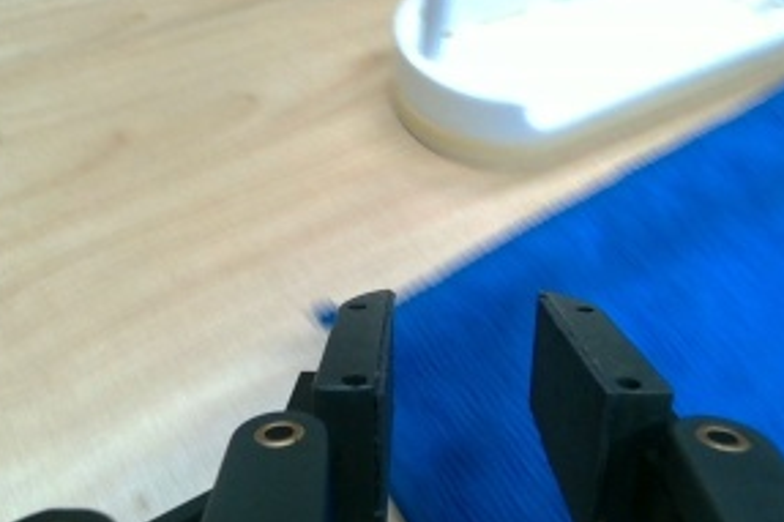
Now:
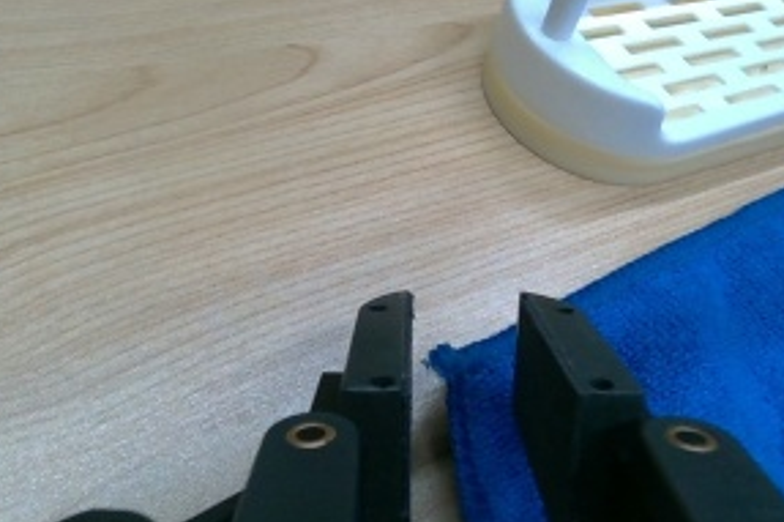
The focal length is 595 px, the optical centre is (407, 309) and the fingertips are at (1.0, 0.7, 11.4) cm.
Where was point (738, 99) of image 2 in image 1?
[612, 82]
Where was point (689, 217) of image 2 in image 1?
[576, 189]
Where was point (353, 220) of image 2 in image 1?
[286, 226]
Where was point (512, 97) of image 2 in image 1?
[410, 110]
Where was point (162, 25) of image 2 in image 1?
[132, 95]
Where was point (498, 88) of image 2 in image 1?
[401, 104]
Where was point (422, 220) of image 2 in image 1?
[346, 218]
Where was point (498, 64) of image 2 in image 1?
[397, 85]
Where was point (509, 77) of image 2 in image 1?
[405, 95]
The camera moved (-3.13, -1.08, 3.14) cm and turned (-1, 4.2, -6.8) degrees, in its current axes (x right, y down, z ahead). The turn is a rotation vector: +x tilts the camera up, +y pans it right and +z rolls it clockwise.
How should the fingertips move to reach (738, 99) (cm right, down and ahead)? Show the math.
Match in image 1: (612, 82)
Lens distortion: small
Corrected for the turn = (612, 82) rotated by (1, -4.2, 6.8) degrees = (591, 99)
Parallax in x = 591 - 738 = -147 px
Pixels from centre = 591 - 407 = 184 px
Depth = (focal length * move right - pixels from centre * move ahead) / parallax = (595 * (-3.13) - 184 * 3.14) / (-147) = (-1862.35 - 577.76) / (-147) = -2440.11 / (-147) = 16.6 cm
Right of the camera = (x - centre x) * depth / focal length = (738 - 407) * 16.6 / 595 = 9.2 cm
Down from the camera = (y - centre y) * depth / focal length = (99 - 309) * 16.6 / 595 = -5.9 cm
From the fingertips = (right, down, depth) - fingertips = (9.2, -5.9, 16.6) - (1.0, 0.7, 11.4) = (8.2, -6.6, 5.2) cm
Between the fingers? no
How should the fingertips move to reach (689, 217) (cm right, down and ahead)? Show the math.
Match in image 1: (576, 189)
Lens distortion: small
Corrected for the turn = (576, 189) rotated by (1, -4.2, 6.8) degrees = (544, 199)
Parallax in x = 544 - 689 = -145 px
Pixels from centre = 544 - 407 = 137 px
Depth = (focal length * move right - pixels from centre * move ahead) / parallax = (595 * (-3.13) - 137 * 3.14) / (-145) = (-1862.35 - 430.18) / (-145) = -2292.53 / (-145) = 15.8 cm
Right of the camera = (x - centre x) * depth / focal length = (689 - 407) * 15.8 / 595 = 7.5 cm
Down from the camera = (y - centre y) * depth / focal length = (217 - 309) * 15.8 / 595 = -2.4 cm
From the fingertips = (right, down, depth) - fingertips = (7.5, -2.4, 15.8) - (1.0, 0.7, 11.4) = (6.5, -3.1, 4.4) cm
Between the fingers? no
